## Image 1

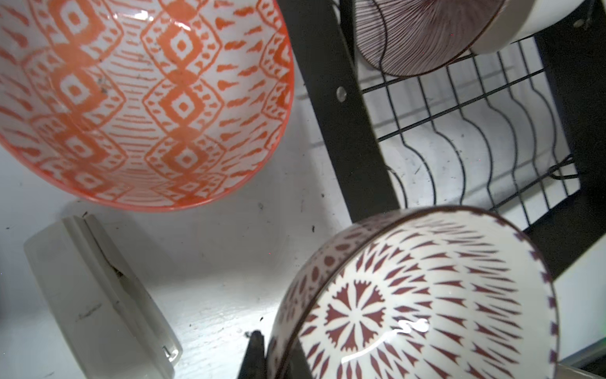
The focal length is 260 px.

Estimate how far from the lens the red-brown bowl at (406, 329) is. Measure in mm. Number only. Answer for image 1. 139
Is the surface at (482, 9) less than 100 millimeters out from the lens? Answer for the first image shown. No
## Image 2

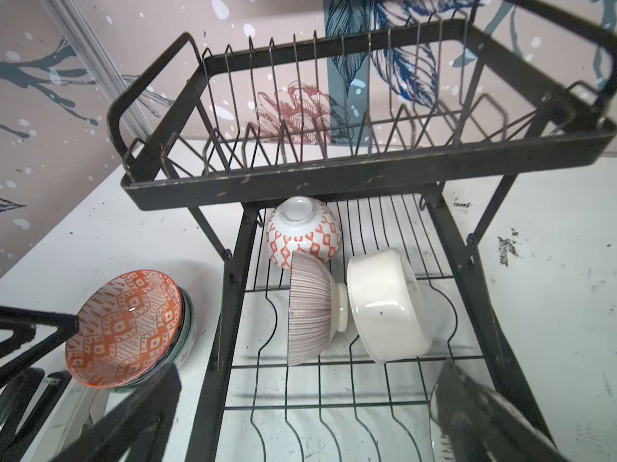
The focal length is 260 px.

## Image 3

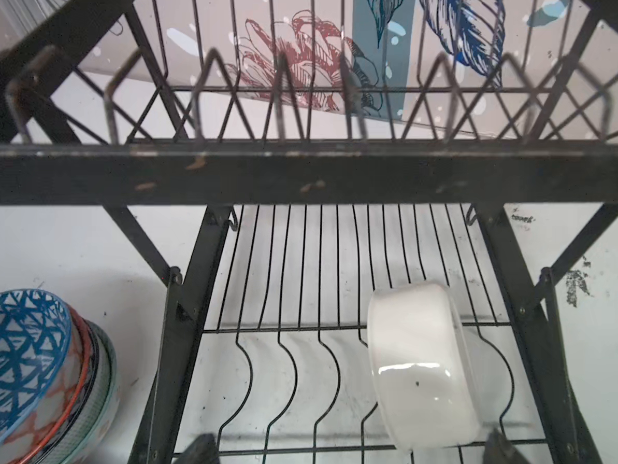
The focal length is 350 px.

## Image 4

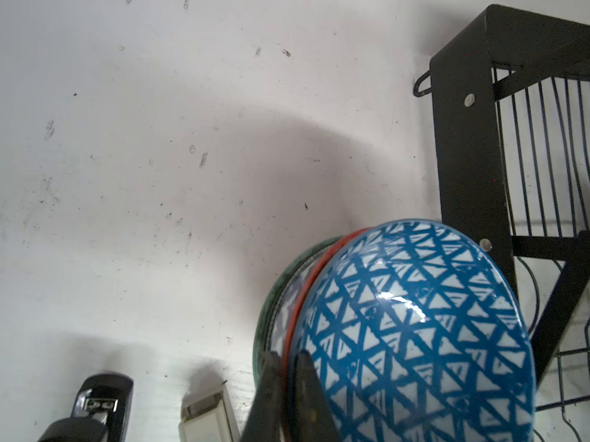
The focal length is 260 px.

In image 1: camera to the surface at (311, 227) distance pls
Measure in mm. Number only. 208
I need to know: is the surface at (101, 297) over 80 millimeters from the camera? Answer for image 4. Yes
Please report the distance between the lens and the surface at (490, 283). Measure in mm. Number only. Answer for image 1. 119
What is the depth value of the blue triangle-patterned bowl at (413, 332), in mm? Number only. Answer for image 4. 142
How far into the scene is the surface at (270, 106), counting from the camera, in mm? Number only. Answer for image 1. 128
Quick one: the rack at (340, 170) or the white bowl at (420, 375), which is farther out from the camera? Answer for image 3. white bowl
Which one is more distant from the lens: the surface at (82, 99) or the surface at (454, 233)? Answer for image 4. surface at (82, 99)
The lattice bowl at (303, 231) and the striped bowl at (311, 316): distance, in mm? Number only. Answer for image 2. 126
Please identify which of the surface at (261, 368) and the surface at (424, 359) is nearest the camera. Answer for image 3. surface at (424, 359)
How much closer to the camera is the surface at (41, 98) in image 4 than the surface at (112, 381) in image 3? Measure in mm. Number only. 98
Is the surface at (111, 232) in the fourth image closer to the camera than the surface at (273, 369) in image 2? Yes
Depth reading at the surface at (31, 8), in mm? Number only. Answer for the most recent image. 170
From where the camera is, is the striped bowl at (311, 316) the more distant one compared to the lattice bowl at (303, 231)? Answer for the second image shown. No
